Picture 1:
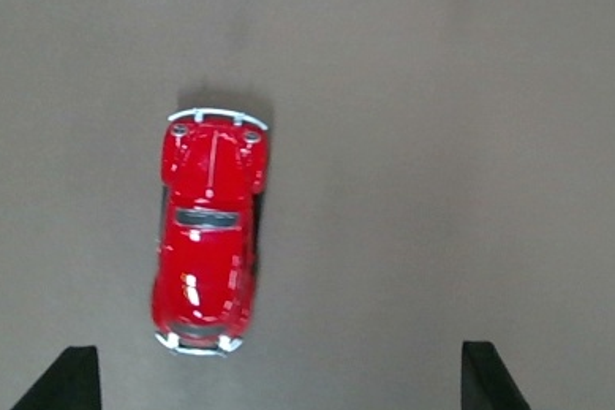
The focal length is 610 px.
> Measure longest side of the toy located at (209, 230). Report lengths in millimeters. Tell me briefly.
The longest side of the toy located at (209, 230) is approximately 112 mm.
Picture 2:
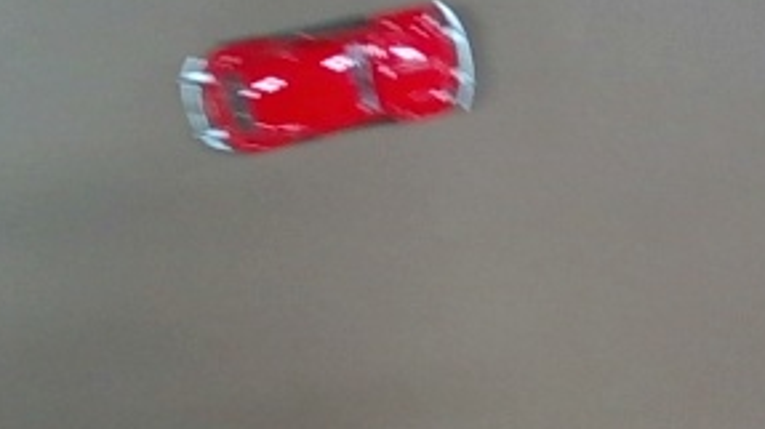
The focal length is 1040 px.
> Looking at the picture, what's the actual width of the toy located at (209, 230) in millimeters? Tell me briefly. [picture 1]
A grasp on the toy located at (209, 230) requires a jaw opening of about 40 mm.
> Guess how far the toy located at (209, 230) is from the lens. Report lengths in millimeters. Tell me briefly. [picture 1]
From the lens, the toy located at (209, 230) is about 255 mm away.
